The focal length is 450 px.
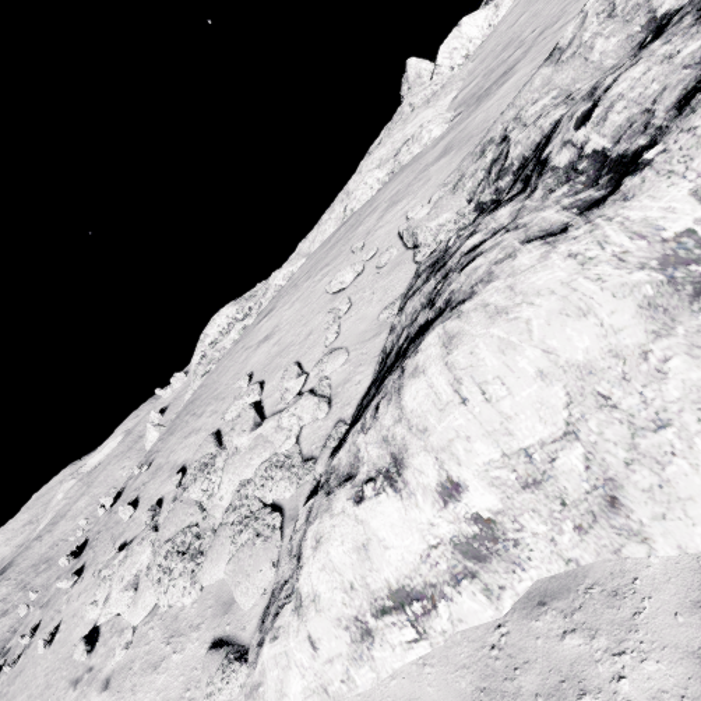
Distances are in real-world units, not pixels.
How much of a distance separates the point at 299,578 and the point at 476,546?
2.27 metres

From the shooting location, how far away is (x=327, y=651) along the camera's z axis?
498 cm

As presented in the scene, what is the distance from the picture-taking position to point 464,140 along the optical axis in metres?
14.0

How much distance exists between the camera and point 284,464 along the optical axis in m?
8.33

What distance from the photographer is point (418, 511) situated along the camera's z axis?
15.9 ft

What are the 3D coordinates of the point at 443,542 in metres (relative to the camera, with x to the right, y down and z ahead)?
(0.97, 2.04, 4.79)

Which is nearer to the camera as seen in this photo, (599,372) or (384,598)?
(599,372)

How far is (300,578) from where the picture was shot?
5.51 m

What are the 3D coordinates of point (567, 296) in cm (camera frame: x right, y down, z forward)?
(205, -51, 442)

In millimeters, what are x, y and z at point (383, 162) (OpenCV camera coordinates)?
(1329, -7988, 19247)

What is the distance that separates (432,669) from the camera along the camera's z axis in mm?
4526

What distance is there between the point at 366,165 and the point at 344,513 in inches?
731

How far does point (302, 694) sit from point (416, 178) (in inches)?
543

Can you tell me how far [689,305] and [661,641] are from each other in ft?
9.20

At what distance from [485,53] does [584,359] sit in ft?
73.2

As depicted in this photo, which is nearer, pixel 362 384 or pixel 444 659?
pixel 444 659

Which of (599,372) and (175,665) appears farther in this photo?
(175,665)

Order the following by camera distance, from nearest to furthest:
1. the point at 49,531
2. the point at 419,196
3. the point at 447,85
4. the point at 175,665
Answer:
the point at 175,665
the point at 419,196
the point at 447,85
the point at 49,531

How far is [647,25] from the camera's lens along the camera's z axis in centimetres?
873

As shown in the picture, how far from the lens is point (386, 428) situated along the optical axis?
5.50 meters

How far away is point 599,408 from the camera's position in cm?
429

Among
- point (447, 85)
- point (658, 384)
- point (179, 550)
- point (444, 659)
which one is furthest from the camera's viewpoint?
point (447, 85)

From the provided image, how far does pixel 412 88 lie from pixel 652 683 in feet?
105
